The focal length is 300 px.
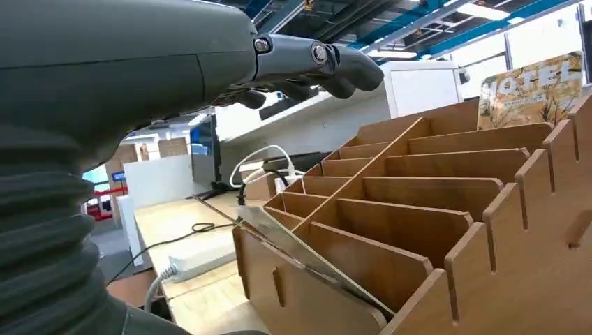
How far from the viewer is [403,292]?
0.404ft

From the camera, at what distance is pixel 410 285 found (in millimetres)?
120
